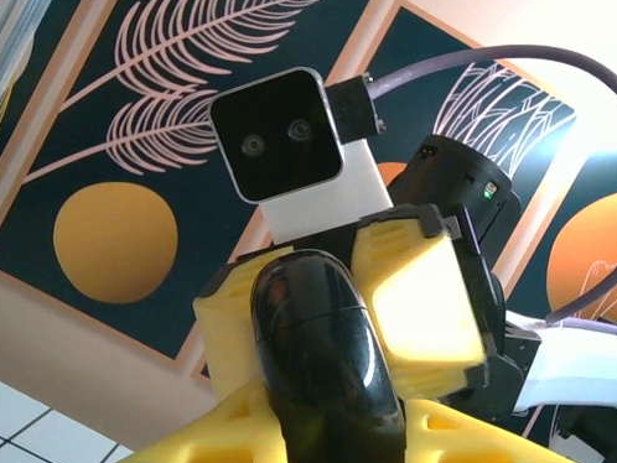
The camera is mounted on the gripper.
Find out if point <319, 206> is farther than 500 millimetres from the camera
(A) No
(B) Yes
A
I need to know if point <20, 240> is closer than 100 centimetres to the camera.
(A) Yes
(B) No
A
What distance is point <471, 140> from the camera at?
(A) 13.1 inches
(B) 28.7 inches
B
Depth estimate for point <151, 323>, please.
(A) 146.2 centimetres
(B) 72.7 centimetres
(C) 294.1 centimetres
B
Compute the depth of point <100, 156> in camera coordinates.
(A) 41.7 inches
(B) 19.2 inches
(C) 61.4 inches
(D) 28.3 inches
D
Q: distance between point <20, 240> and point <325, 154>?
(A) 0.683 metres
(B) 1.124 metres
A
